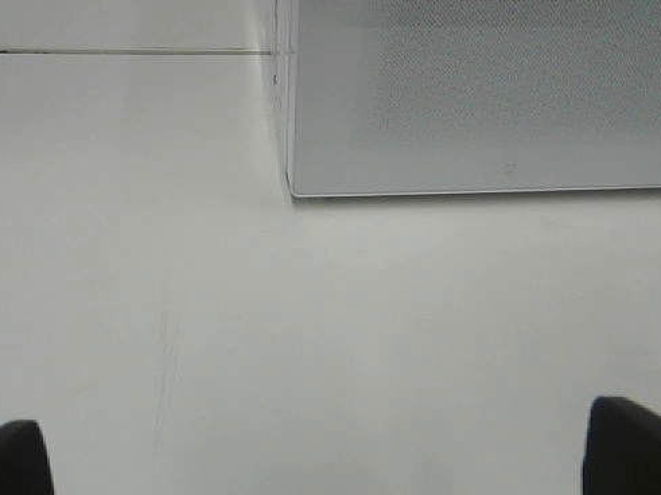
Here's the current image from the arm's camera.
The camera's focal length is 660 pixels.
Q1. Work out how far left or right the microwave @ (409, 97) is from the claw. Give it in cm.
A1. right: 6.8

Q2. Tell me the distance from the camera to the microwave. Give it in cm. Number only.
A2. 47.1

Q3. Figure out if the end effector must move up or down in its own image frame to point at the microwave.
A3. up

